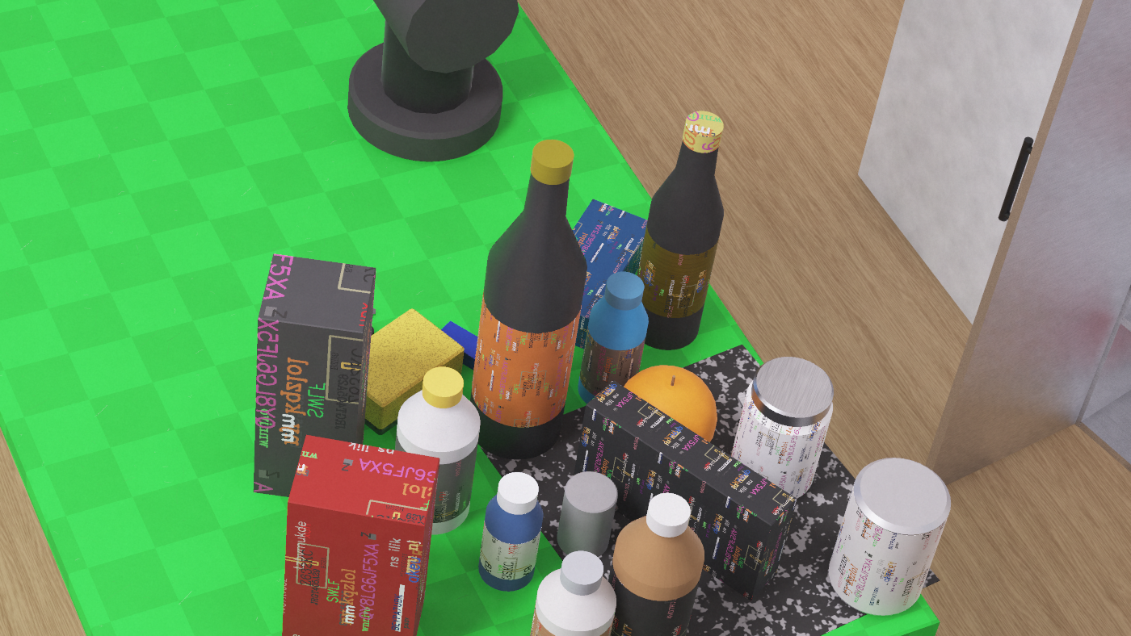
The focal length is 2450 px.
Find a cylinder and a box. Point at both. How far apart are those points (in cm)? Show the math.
Cylinder: at (587, 513), depth ≈ 185.5 cm
Box: at (691, 470), depth ≈ 184.7 cm
Offset in the image plane ≈ 8.5 cm
Depth offset = 185.5 - 184.7 = 0.8 cm
Distance = √(offset in the image plane² + depth offset²) = √(8.5² + 0.8²) = 8.5 cm
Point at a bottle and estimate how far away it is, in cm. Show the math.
Position in the image: (444, 437)
Edge pixels: (395, 445), (476, 455)
Span in pixels = √((476 - 395)² + (455 - 445)²) = 82 px
True span ≈ 6.1 cm
Depth = focal length · true span / span in pixels = 2450 · 6.1 / 82 = 182.3 cm
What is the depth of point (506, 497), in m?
1.806
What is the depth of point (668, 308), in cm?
202.3
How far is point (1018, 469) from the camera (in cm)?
320.9
